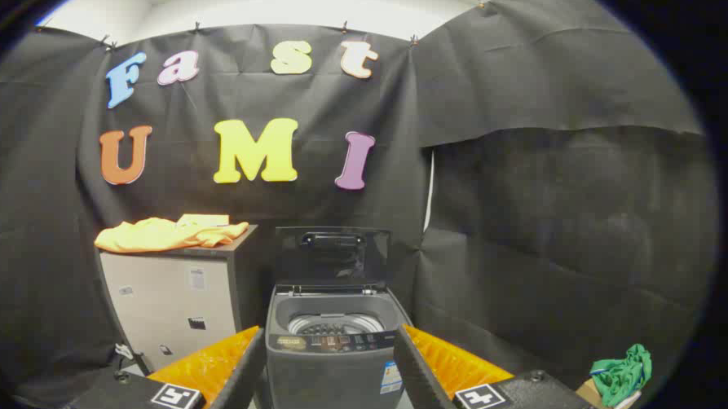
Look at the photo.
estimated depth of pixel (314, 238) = 0.767m
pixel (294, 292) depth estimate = 0.740m
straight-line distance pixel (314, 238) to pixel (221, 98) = 0.856m
